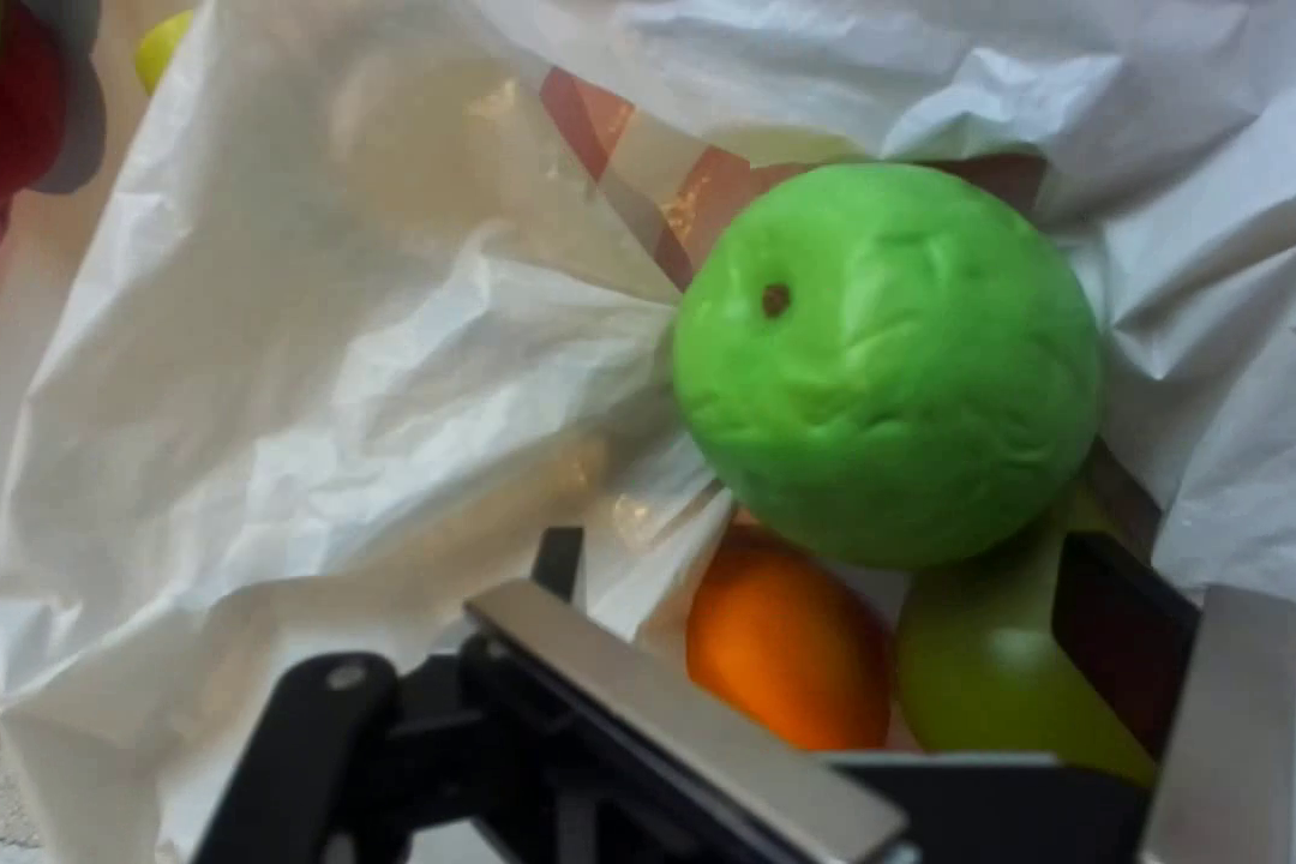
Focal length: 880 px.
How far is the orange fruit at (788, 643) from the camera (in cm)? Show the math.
Real size: about 5.3 cm
Endpoints: (698, 587), (890, 708)
Size in pixels = sqrt((890 - 698)^2 + (708 - 587)^2) = 227 px
Depth = focal length * real size / size in pixels = 880 * 5.3 / 227 = 20.5 cm
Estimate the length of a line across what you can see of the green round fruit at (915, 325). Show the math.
Real size: about 7.0 cm
Endpoints: (785, 537), (995, 197)
Size in pixels = sqrt((995 - 785)^2 + (537 - 197)^2) = 400 px
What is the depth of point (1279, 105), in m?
0.152
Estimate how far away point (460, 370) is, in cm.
19.1
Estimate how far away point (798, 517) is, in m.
0.158
